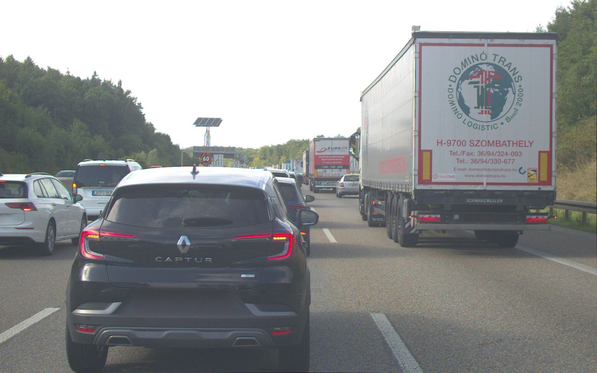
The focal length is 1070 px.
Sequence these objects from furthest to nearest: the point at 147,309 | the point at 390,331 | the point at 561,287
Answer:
1. the point at 561,287
2. the point at 390,331
3. the point at 147,309

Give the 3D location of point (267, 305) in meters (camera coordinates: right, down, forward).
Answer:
(-0.19, 0.83, 7.24)

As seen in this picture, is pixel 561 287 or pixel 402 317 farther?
pixel 561 287

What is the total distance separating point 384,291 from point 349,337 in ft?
12.9

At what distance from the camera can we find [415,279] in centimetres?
1556

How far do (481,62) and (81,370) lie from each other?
1272 centimetres

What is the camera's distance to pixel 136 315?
7276 mm

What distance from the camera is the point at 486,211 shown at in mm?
20836

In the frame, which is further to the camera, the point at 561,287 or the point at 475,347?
the point at 561,287

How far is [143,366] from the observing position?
8.04m

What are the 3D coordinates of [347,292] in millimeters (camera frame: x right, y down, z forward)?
(659, 1405, 13692)

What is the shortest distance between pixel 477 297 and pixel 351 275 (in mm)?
2962

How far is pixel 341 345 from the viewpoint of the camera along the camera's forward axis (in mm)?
9516

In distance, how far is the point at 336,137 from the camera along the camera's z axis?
7580 cm

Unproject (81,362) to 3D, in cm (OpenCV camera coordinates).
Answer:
(-153, 127, 757)

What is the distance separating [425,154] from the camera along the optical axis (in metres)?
18.6

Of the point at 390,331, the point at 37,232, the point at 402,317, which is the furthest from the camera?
the point at 37,232

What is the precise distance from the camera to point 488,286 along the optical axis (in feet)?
47.8

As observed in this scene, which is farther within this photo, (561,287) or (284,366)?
(561,287)

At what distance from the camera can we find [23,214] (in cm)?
1800

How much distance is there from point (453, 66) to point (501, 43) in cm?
92

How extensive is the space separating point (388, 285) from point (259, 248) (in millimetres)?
7442

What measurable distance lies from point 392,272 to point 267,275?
942 cm
